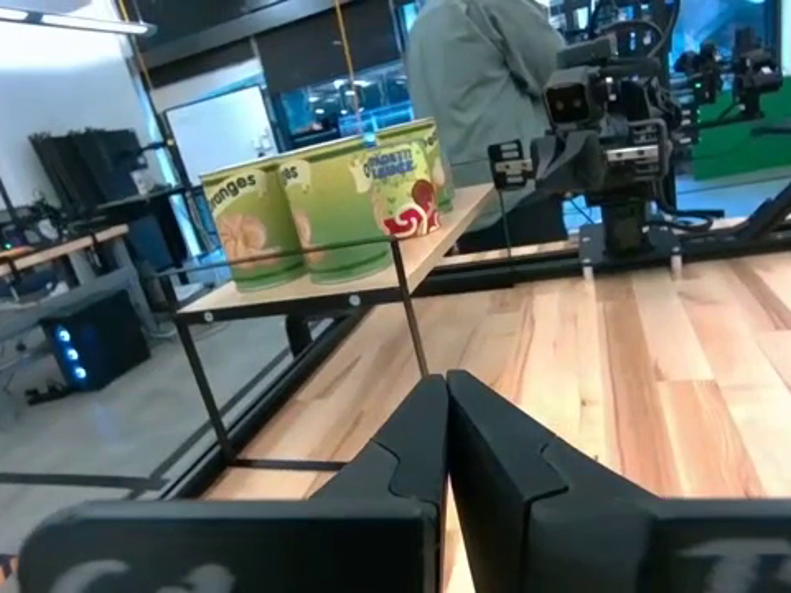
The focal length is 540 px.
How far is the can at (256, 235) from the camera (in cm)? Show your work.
Real size: about 9.7 cm
Edge pixels: (237, 165), (271, 286)
Size in the image = sqrt((271 - 237)^2 + (286 - 165)^2) = 126 px
Distance from the camera = focal length * real size / size in the image = 540 * 9.7 / 126 = 41.6 cm
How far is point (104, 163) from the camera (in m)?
3.858
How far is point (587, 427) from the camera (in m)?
0.409
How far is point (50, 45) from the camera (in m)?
3.960
